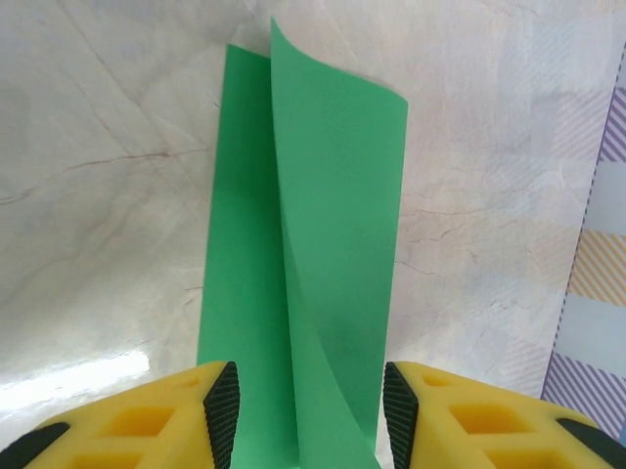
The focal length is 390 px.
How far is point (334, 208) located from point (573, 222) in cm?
37.4

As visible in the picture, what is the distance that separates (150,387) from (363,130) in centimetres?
12.9

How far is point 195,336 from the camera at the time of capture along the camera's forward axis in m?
0.13

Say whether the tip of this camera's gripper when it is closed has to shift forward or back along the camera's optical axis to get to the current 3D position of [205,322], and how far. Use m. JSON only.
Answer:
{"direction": "forward", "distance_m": 0.042}

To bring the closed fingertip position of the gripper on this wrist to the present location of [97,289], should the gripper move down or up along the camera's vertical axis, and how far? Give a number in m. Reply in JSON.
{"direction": "up", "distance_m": 0.020}

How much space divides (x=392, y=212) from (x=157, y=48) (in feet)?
0.41

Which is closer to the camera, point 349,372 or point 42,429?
point 42,429

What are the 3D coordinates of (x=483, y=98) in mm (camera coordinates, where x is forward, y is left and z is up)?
(230, -106, 83)

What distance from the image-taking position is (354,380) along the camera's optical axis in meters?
0.20

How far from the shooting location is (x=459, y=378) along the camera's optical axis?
7.7 centimetres

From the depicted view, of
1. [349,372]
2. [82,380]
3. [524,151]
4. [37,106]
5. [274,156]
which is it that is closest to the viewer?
[37,106]

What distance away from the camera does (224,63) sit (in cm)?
12.0

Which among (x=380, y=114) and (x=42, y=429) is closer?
(x=42, y=429)

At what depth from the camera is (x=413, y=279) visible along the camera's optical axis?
0.22 meters

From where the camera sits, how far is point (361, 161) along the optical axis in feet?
0.55

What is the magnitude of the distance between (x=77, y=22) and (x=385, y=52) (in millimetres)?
119

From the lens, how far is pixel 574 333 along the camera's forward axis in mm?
500

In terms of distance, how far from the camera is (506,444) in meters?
0.06

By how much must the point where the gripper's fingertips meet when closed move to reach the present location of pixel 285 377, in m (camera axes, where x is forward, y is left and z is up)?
(0.073, 0.010, -0.026)

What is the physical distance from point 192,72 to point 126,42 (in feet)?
0.06

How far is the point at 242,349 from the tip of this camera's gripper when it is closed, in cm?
6.2

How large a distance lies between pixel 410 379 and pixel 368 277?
0.11m

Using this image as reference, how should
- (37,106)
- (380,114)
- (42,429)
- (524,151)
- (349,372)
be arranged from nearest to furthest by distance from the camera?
(42,429) → (37,106) → (380,114) → (349,372) → (524,151)

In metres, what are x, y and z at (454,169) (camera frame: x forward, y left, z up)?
(0.225, -0.086, 0.039)

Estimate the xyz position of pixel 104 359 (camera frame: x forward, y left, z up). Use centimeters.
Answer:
(11.4, 6.1, -3.7)

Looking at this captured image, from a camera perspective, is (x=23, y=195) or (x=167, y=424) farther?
(x=23, y=195)

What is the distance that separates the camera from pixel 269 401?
162 millimetres
